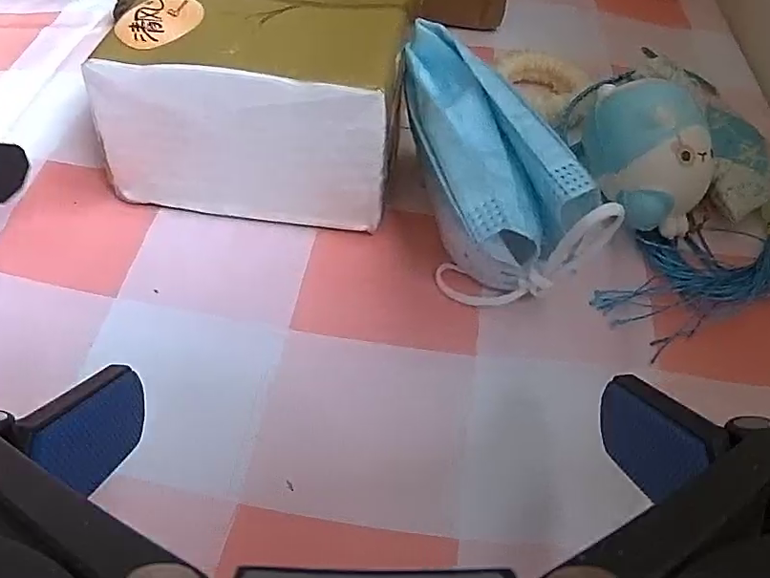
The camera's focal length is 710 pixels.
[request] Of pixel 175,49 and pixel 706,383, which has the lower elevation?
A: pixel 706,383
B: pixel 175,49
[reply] A
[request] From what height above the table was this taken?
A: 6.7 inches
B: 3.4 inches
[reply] A
